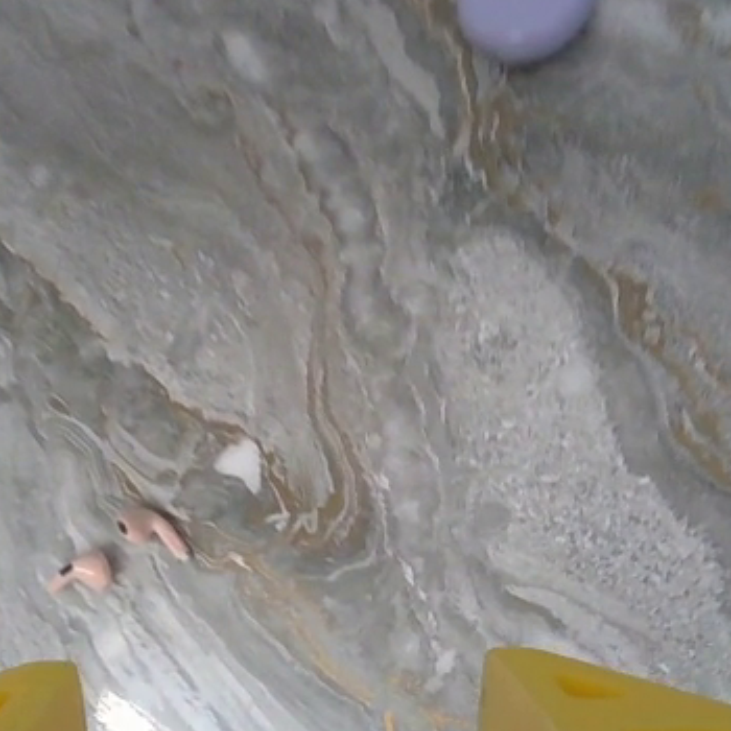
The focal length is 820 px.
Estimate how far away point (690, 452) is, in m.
0.26
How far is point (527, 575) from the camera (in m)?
0.27
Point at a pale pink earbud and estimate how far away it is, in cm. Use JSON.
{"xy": [140, 523], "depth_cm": 32.3}
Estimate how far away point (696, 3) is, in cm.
28.6
